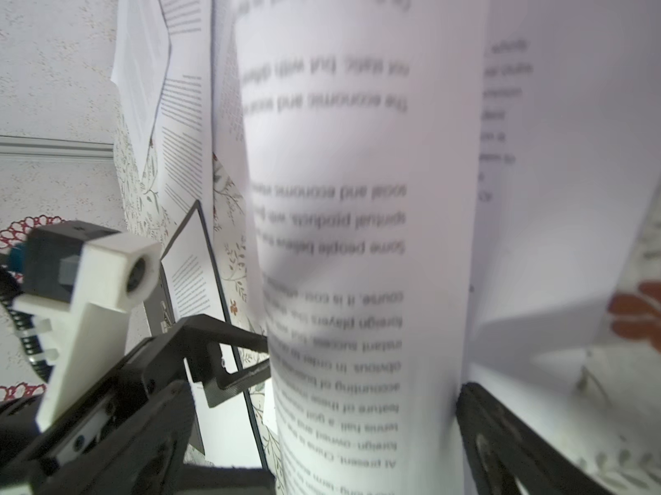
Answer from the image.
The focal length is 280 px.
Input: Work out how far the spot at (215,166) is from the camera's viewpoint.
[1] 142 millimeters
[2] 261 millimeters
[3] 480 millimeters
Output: [2] 261 millimeters
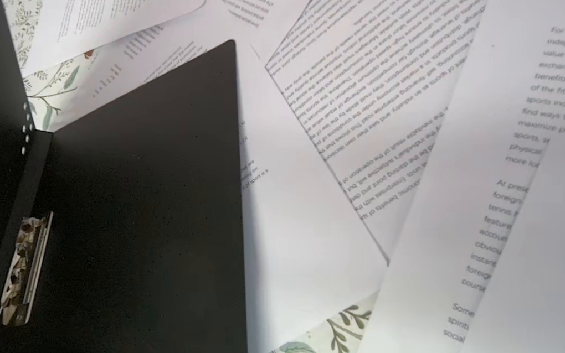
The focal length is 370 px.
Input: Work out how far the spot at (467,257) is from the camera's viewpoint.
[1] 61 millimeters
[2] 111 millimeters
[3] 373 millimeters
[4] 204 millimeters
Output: [4] 204 millimeters
